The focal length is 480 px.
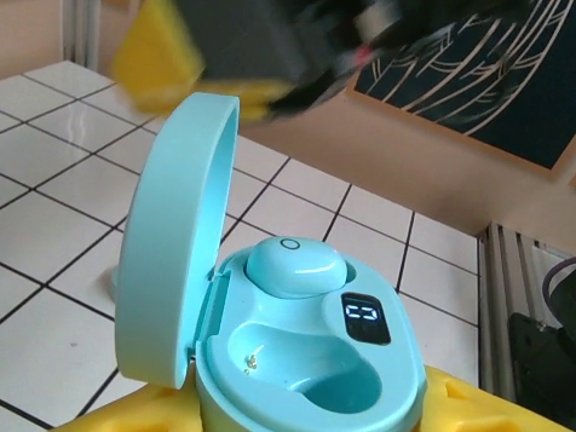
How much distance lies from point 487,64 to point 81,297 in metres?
0.572

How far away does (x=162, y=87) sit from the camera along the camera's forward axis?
0.562ft

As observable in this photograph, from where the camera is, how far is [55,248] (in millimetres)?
451

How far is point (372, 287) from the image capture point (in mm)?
99

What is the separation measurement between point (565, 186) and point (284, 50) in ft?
2.153

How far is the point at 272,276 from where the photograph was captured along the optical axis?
0.092 metres

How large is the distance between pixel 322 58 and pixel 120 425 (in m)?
0.141

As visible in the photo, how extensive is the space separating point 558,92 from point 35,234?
25.60 inches

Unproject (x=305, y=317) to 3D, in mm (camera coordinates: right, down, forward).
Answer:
(3, 18, 87)

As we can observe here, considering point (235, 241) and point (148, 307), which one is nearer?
point (148, 307)

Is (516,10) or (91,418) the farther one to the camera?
(516,10)

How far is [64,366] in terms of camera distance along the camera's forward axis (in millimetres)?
361

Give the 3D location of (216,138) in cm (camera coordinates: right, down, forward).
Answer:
(-1.1, -1.2, 7.3)

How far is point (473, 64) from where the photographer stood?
0.647 m

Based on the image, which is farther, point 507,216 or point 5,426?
point 507,216

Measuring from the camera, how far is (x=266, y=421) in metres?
0.066

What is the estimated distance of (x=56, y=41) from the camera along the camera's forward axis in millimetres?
769

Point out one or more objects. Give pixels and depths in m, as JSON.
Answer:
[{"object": "light-blue oval plastic charging case", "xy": [310, 415], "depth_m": 0.066}]
